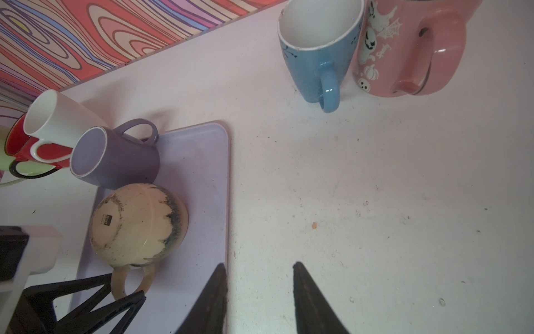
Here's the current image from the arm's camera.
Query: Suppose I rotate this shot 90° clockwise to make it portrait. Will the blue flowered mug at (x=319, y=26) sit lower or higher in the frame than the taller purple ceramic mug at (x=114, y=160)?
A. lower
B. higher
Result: A.
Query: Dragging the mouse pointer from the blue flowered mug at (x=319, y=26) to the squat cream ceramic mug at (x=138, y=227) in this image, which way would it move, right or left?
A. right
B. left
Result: B.
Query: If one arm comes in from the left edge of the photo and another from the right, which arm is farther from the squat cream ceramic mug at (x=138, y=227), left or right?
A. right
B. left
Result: A.
